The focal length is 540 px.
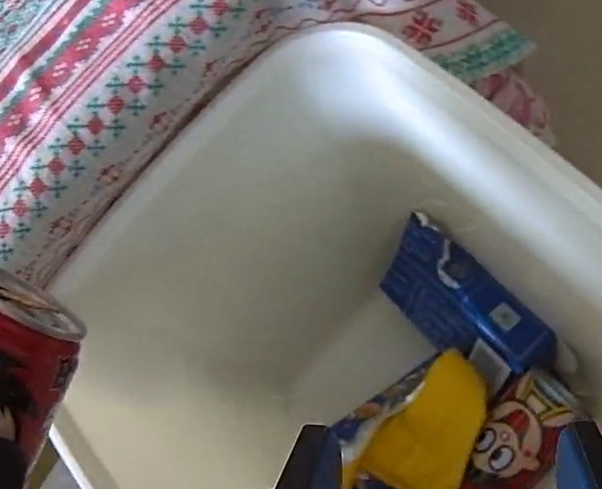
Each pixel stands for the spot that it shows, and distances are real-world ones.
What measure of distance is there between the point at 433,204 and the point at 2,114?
9.82 inches

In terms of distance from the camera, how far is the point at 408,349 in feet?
1.379

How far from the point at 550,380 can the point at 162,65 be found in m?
0.274

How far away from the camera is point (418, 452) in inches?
13.94

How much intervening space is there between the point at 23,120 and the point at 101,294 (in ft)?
0.293

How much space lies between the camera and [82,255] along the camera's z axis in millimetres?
267

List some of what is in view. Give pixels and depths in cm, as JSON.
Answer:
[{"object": "blue carton", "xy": [450, 298], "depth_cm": 37.7}, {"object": "patterned tablecloth", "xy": [102, 11], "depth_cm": 25.2}, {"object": "red cartoon packet", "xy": [519, 454], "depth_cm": 32.2}]

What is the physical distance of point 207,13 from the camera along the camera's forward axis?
23.7 cm

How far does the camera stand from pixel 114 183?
0.256m

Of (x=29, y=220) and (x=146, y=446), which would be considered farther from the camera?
(x=146, y=446)

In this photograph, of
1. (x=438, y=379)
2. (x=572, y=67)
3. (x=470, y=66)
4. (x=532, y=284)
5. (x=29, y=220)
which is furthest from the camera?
(x=572, y=67)

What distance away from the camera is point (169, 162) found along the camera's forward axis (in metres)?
0.268

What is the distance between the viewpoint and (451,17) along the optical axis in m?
0.260

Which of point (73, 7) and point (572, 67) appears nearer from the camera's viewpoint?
point (73, 7)

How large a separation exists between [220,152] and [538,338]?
0.727 feet

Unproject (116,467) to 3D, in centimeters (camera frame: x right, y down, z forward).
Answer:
(-8.5, 9.5, 25.0)

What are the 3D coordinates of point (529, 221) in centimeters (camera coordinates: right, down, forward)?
(10.1, -1.0, 25.8)

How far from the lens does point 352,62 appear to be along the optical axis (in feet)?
0.885
